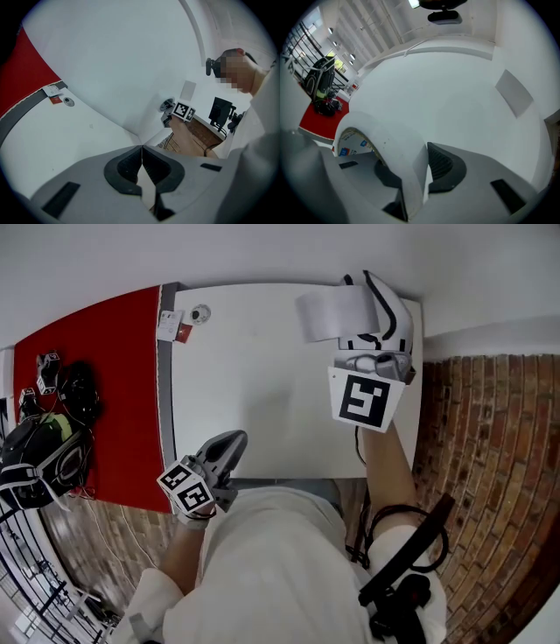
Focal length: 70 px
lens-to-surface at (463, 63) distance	470 millimetres
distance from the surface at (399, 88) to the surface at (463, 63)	648 millimetres
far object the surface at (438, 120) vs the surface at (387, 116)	the surface at (387, 116)
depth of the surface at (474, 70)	397 millimetres
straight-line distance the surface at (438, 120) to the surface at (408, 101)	238 millimetres
